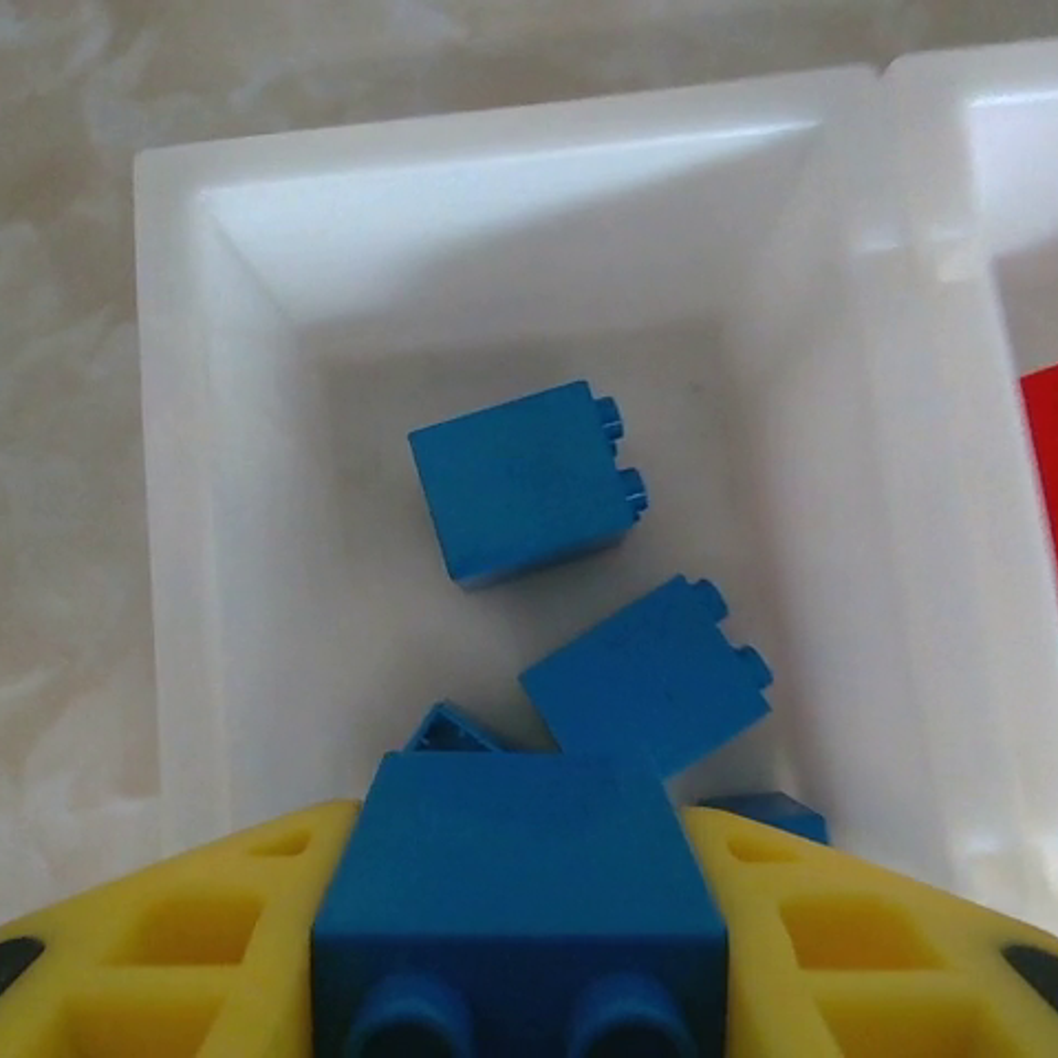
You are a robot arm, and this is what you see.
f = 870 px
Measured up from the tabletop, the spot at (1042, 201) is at 44 millimetres.
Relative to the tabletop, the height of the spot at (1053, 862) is 78 millimetres.
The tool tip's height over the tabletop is 107 millimetres.
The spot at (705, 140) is 77 millimetres above the tabletop.
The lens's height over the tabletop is 205 millimetres.
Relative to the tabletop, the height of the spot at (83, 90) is 0 millimetres.
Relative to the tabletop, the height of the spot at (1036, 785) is 78 millimetres.
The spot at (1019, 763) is 78 millimetres above the tabletop.
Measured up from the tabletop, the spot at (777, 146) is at 75 millimetres.
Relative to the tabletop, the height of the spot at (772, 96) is 78 millimetres.
